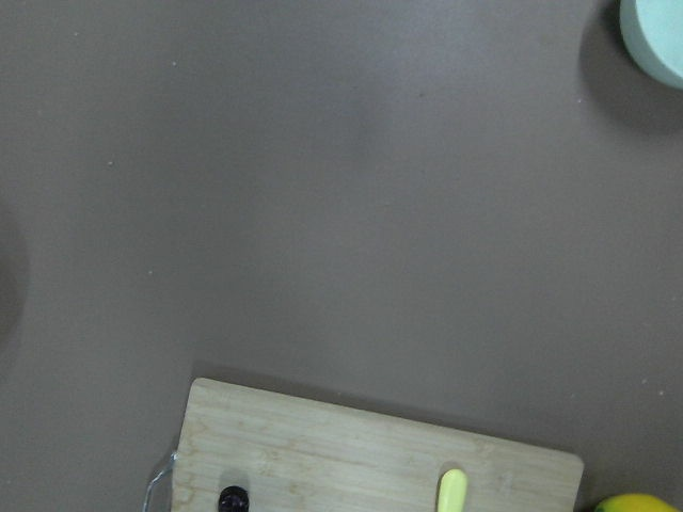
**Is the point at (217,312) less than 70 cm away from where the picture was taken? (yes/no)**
Yes.

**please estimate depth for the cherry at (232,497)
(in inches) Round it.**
Roughly 15 in.

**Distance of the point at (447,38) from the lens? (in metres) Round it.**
Maybe 0.40 m.

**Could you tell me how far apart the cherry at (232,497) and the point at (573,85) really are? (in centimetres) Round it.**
Around 43 cm.

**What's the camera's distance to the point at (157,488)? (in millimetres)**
408 mm from the camera.

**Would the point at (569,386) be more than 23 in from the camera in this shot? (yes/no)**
No.

